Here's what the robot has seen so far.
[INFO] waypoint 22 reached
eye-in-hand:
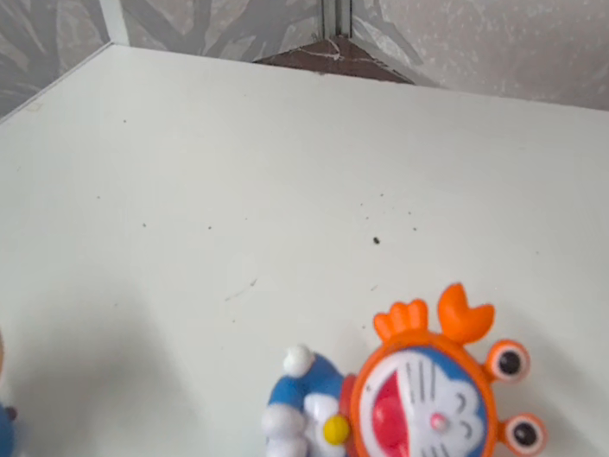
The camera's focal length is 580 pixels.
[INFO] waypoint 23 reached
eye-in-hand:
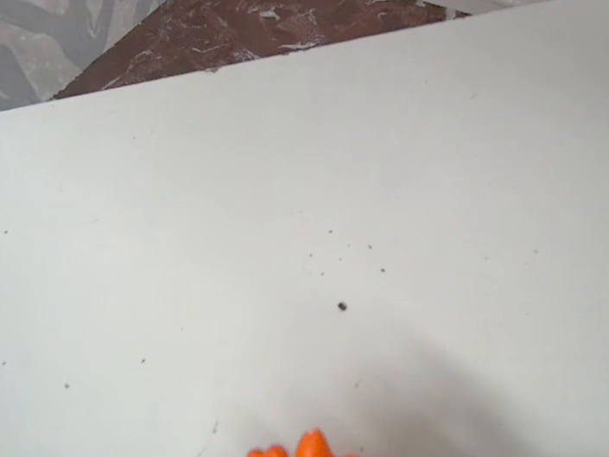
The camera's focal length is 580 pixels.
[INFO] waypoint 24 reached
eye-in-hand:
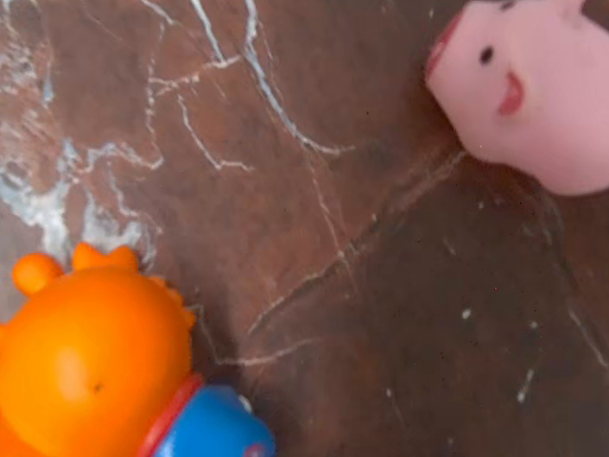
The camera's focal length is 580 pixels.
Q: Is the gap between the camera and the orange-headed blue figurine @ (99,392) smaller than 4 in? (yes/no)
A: yes
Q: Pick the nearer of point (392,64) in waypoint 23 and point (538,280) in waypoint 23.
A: point (538,280) in waypoint 23
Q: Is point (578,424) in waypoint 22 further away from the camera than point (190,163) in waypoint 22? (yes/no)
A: no
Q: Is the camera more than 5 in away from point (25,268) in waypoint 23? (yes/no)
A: yes
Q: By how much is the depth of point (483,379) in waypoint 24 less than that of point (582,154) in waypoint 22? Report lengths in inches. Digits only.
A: 3.2
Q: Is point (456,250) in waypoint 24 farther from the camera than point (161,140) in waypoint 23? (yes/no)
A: no
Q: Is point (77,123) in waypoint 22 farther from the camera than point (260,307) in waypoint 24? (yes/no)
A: yes
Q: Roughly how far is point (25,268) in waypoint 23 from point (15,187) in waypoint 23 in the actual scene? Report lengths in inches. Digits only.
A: 1.5
